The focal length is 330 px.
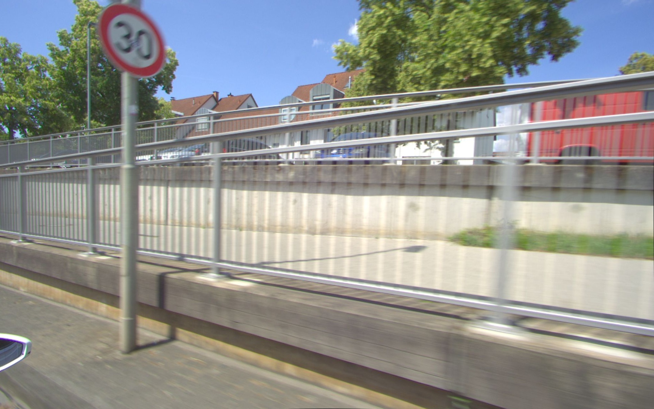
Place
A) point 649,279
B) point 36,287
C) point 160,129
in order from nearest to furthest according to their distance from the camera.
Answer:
point 649,279, point 36,287, point 160,129

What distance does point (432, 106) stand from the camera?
6.68 ft

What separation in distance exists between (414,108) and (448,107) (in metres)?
0.21

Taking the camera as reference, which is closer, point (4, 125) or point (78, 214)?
point (78, 214)

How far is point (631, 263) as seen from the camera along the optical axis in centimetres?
417

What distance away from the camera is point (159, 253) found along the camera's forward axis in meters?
4.22

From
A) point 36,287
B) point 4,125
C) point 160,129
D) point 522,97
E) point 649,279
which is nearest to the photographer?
point 522,97

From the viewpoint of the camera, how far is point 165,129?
946cm

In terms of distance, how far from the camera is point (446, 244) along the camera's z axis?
19.2ft

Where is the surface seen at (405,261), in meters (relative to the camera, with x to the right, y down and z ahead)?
(1.01, 0.63, 4.30)

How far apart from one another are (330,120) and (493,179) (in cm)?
420

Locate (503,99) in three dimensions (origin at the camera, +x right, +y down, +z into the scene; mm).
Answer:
(970, -589, 1841)

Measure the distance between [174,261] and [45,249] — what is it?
105 inches

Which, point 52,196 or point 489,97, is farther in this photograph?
point 52,196

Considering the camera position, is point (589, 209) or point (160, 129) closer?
point (589, 209)

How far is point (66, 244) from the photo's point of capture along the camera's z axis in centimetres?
538

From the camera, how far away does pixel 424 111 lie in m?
2.06

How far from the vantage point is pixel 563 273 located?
364cm

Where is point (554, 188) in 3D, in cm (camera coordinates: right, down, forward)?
(358, -34, 527)

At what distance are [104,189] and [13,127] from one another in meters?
27.7

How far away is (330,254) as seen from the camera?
4.85 metres

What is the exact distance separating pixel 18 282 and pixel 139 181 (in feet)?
14.6

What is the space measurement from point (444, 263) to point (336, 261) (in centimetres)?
136
